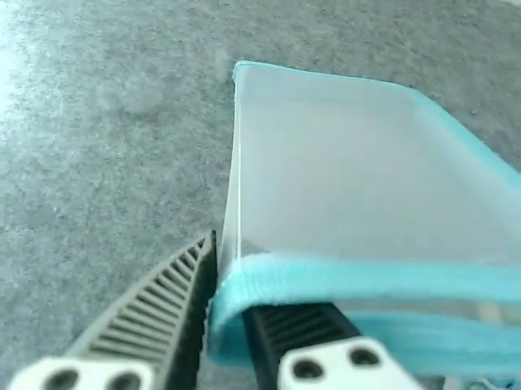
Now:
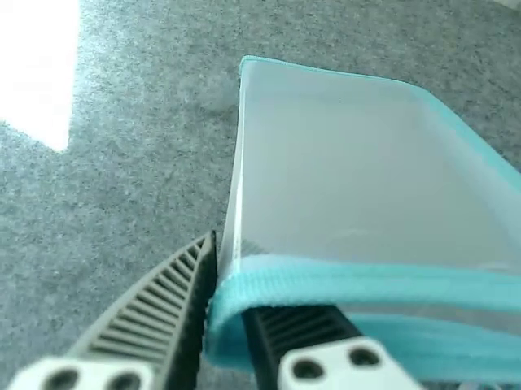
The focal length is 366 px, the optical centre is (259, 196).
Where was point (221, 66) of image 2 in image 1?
[142, 67]
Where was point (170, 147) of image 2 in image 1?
[97, 156]
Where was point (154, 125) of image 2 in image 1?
[77, 136]
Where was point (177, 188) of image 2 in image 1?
[108, 197]
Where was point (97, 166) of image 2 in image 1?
[20, 186]
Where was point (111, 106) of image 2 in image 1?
[29, 123]
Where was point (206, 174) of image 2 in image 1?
[137, 178]
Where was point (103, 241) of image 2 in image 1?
[36, 263]
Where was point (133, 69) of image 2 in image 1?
[48, 82]
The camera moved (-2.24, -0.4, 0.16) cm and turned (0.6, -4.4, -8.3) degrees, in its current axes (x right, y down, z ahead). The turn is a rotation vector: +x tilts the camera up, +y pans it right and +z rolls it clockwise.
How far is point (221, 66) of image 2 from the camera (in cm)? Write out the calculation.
Match in image 1: (142, 67)
Lens distortion: small
Corrected for the turn = (142, 67) rotated by (-0.6, 4.4, 8.3) degrees = (192, 61)
Parallax in x = 192 - 221 = -29 px
Pixels from centre = 192 - 259 = -67 px
Depth = (focal length × move right - pixels from centre × move ahead) / parallax = (366 × (-2.24) - (-67) × 0.16) / (-29) = (-819.84 - (-10.72)) / (-29) = -809.12 / (-29) = 27.9 cm
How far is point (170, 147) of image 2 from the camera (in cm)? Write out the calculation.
Match in image 1: (97, 156)
Lens distortion: small
Corrected for the turn = (97, 156) rotated by (-0.6, 4.4, 8.3) degrees = (137, 141)
Parallax in x = 137 - 170 = -33 px
Pixels from centre = 137 - 259 = -122 px
Depth = (focal length × move right - pixels from centre × move ahead) / parallax = (366 × (-2.24) - (-122) × 0.16) / (-33) = (-819.84 - (-19.52)) / (-33) = -800.32 / (-33) = 24.3 cm
